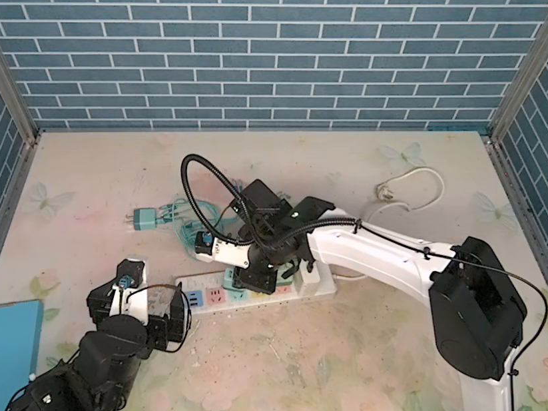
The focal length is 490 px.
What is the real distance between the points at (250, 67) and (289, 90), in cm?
12.0
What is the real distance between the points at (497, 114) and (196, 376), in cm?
96.4
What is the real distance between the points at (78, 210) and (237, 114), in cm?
44.7
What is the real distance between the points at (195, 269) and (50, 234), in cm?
33.2
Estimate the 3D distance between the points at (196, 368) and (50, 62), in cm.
74.3
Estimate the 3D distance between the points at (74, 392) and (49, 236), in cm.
53.1
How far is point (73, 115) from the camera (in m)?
1.25
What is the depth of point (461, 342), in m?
0.52
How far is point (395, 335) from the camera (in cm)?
90.6
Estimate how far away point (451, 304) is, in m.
0.49
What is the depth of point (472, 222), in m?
1.08
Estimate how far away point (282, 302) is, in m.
0.92
